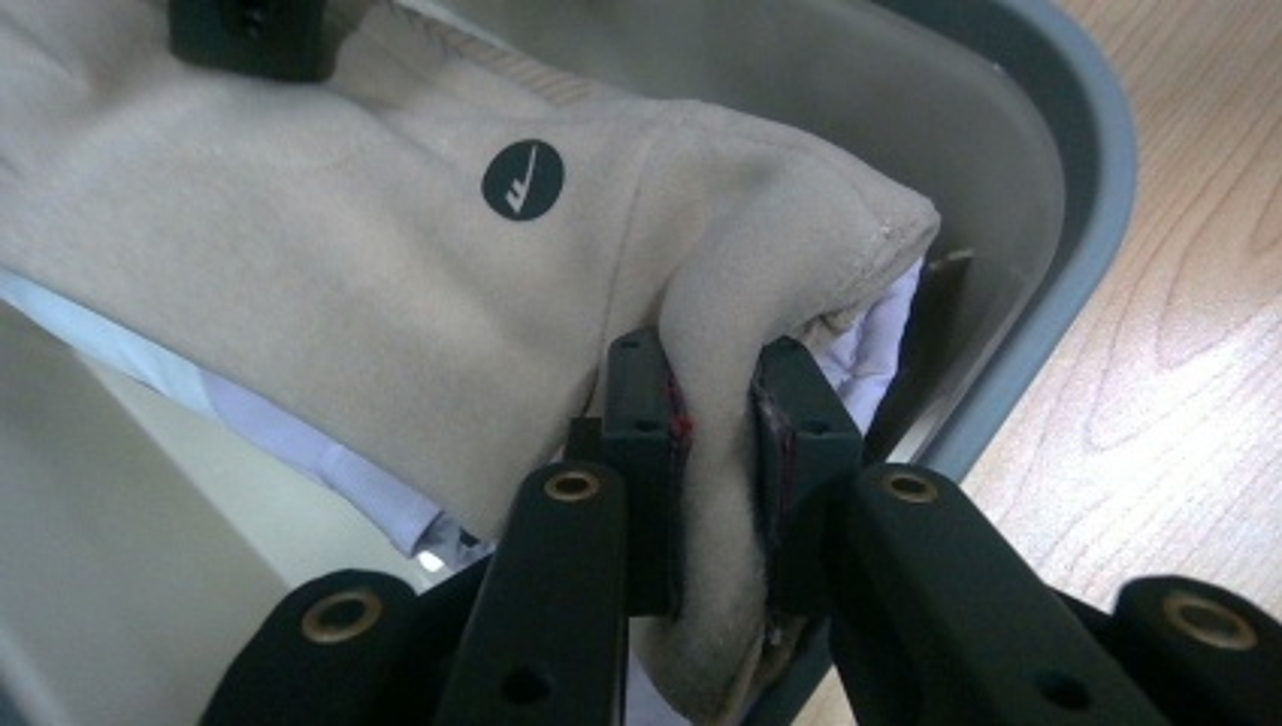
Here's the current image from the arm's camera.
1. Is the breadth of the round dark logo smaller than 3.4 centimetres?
Yep
